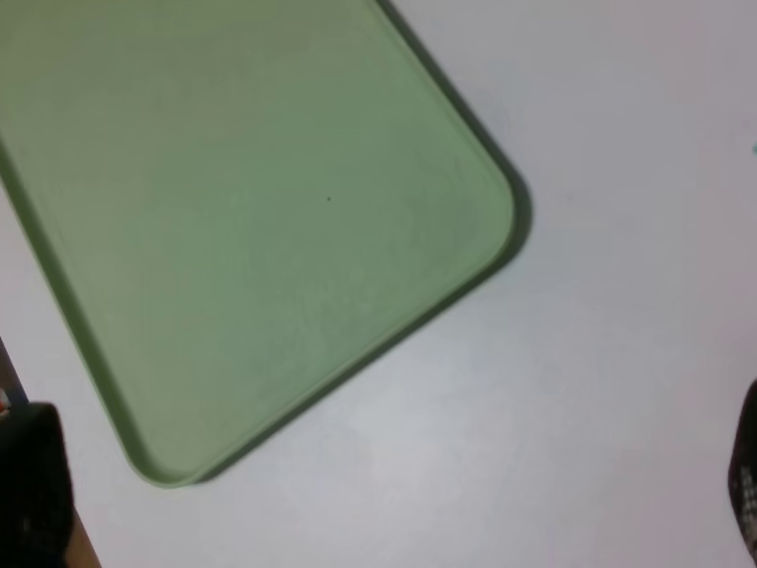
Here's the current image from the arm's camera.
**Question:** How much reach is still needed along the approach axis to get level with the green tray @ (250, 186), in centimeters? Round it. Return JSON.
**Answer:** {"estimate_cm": 34}

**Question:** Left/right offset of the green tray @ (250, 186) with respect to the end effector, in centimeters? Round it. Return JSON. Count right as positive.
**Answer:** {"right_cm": -7}

